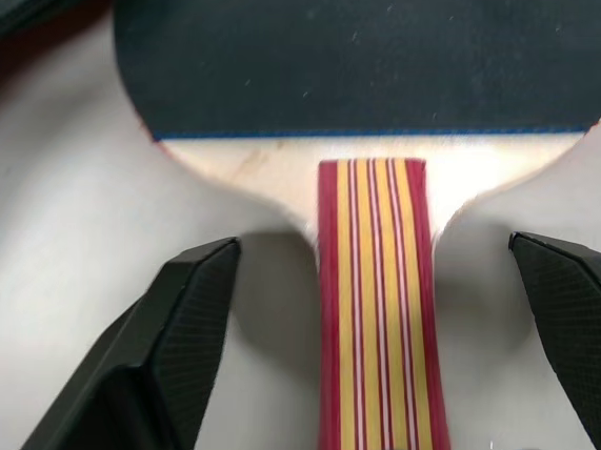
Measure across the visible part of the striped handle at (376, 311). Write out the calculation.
Physical size ~ 2.3 cm
Endpoints: (322, 313), (433, 309)
Size in pixels = sqrt((433 - 322)**2 + (313 - 309)**2) = 111 px
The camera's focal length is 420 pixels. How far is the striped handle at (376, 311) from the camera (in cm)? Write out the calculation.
Distance = focal length * physical size / size in pixels = 420 * 2.3 / 111 = 8.7 cm
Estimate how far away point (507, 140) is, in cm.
11.2
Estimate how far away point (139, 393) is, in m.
0.06
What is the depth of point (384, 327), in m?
0.08
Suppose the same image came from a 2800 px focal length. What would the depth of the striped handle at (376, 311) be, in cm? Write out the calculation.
Distance = focal length * physical size / size in pixels = 2800 * 2.3 / 111 = 58.0 cm
